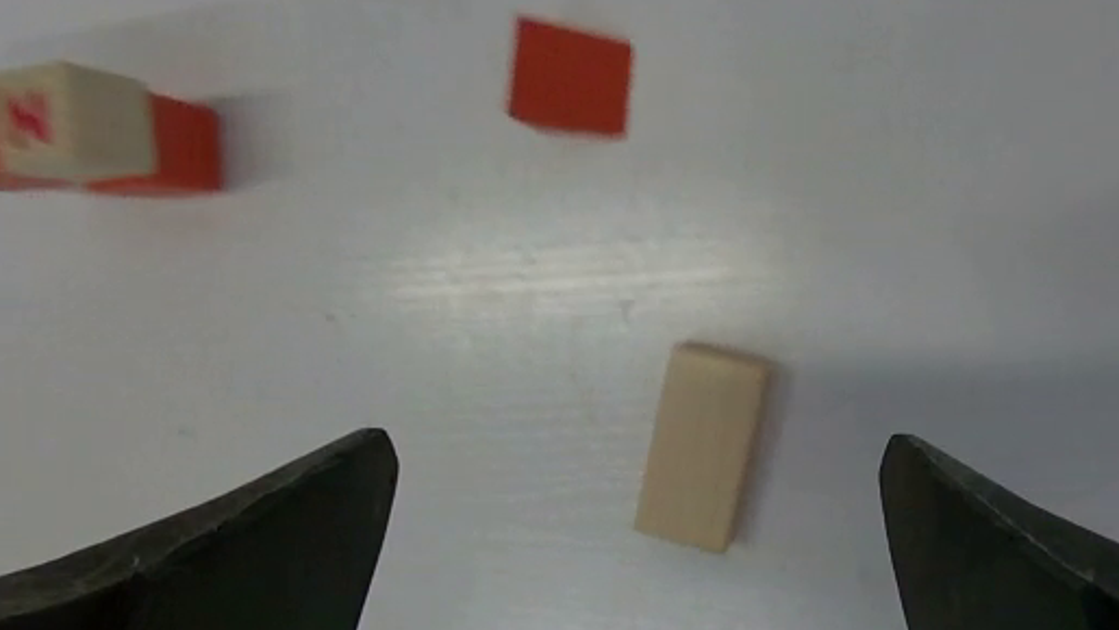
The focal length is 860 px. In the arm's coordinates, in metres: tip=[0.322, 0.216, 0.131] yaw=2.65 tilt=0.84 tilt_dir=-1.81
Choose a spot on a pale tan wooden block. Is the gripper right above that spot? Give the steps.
Pale tan wooden block: pixel (718, 385)
Going straight down, the gripper lands at: (747, 387)
Offset right in the picture ≈ -0.008 m
Offset up in the picture ≈ 0.000 m
Picture right, in the arm's axes = (cos(yaw), sin(yaw)) = (cos(2.65), sin(2.65)) = (-0.882, 0.472)
Picture up, in the arm's axes = (-sin(yaw), cos(yaw)) = (-0.472, -0.882)
Move = offset right · picture right + offset up · picture up = -0.008 · (-0.882, 0.472) + 0.000 · (-0.472, -0.882) = (0.007, -0.004) m
Goal = tip + move = (0.322, 0.216) + (0.007, -0.004) = (0.329, 0.212) m
Length of the move = √(0.007² + (-0.004)²) = 0.008 m
Lined up (within 0.02 m)? 0.008 < 0.02, so yes
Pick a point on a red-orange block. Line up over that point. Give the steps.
Red-orange block: pixel (572, 74)
Going straight down, the gripper lands at: (747, 387)
Offset right in the picture ≈ -0.057 m
Offset up in the picture ≈ 0.096 m
Picture right, in the arm's axes = (cos(yaw), sin(yaw)) = (cos(2.65), sin(2.65)) = (-0.882, 0.472)
Picture up, in the arm's axes = (-sin(yaw), cos(yaw)) = (-0.472, -0.882)
Move = offset right · picture right + offset up · picture up = -0.057 · (-0.882, 0.472) + 0.096 · (-0.472, -0.882) = (0.005, -0.112) m
Goal = tip + move = (0.322, 0.216) + (0.005, -0.112) = (0.327, 0.104) m
Length of the move = √(0.005² + (-0.112)²) = 0.112 m
Already lined up (within 0.02 m)? 0.112 ≥ 0.02, so no
